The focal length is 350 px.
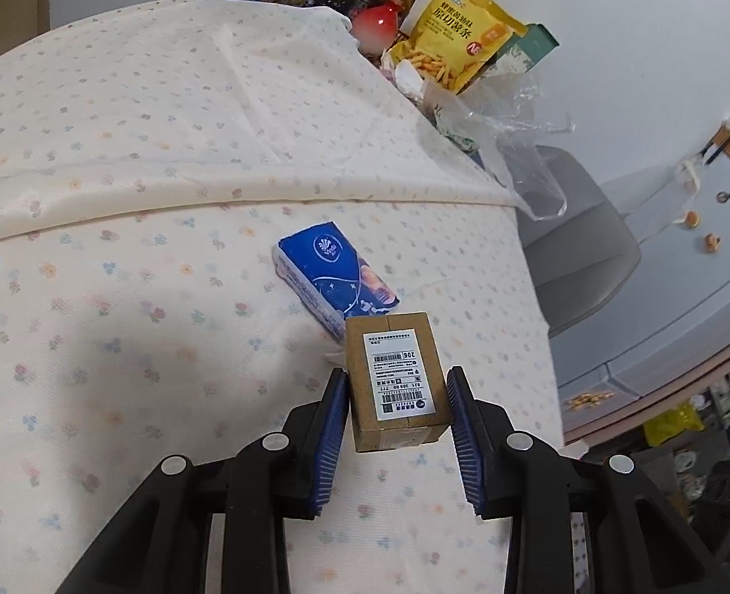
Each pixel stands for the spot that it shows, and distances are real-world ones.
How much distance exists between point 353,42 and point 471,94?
0.200 meters

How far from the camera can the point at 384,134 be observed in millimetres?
412

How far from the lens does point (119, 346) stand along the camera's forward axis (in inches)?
5.13

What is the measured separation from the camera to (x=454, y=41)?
581 millimetres

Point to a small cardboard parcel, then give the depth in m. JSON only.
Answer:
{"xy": [396, 380], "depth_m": 0.111}

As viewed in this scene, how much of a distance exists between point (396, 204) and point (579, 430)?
1.519 m

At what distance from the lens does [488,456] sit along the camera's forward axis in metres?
0.073

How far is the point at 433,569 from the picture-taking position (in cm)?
15.2

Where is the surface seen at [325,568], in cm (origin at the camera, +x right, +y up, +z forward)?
(-2.2, -12.9, 12.7)

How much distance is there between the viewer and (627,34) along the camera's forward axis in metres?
0.578

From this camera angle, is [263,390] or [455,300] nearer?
[263,390]

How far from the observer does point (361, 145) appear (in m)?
0.357

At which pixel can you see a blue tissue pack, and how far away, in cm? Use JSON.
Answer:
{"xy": [334, 273], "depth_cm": 20.3}

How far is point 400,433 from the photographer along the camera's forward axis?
10.3cm

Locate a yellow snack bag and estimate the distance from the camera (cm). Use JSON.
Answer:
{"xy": [464, 36], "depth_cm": 57.0}

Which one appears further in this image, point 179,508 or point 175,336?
point 175,336

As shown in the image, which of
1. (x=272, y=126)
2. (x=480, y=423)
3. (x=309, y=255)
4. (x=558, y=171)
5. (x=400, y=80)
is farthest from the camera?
(x=558, y=171)

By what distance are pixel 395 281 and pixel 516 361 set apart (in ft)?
0.494

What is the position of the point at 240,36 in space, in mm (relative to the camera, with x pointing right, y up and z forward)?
(-168, 326, 328)

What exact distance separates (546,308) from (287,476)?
736mm
